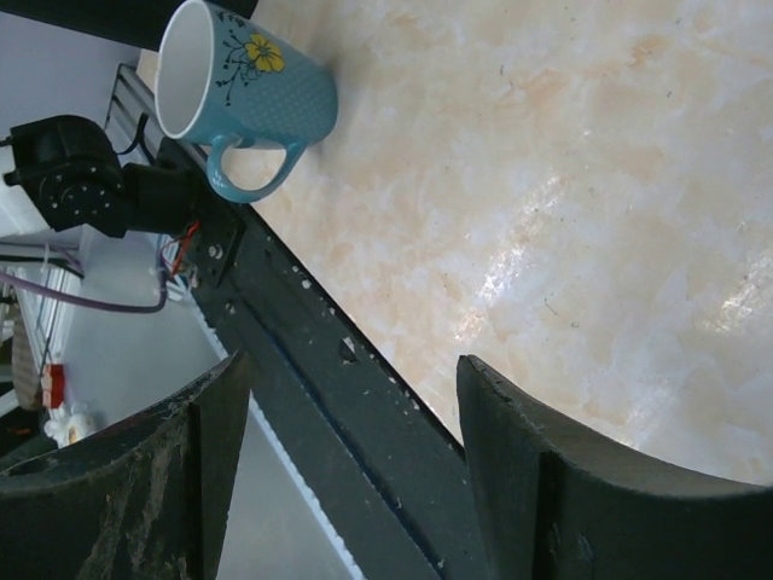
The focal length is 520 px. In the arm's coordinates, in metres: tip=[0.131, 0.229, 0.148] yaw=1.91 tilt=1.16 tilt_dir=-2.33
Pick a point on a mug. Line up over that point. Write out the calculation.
Mug: pixel (246, 96)
Where the gripper would land: (569, 356)
Error right in the picture ≈ -0.151 m
Error up in the picture ≈ 0.151 m
Picture right, in the arm's axes = (cos(yaw), sin(yaw)) = (cos(1.91), sin(1.91)) = (-0.333, 0.943)
Picture up, in the arm's axes = (-sin(yaw), cos(yaw)) = (-0.943, -0.333)
Move = error right * picture right + error up * picture up = -0.151 * (-0.333, 0.943) + 0.151 * (-0.943, -0.333) = (-0.092, -0.193) m
Target = tip + move = (0.131, 0.229) + (-0.092, -0.193) = (0.039, 0.036) m
Length of the move = sqrt((-0.092)^2 + (-0.193)^2) = 0.214 m
Lined up already (within 0.02 m)? 0.214 >= 0.02, so no
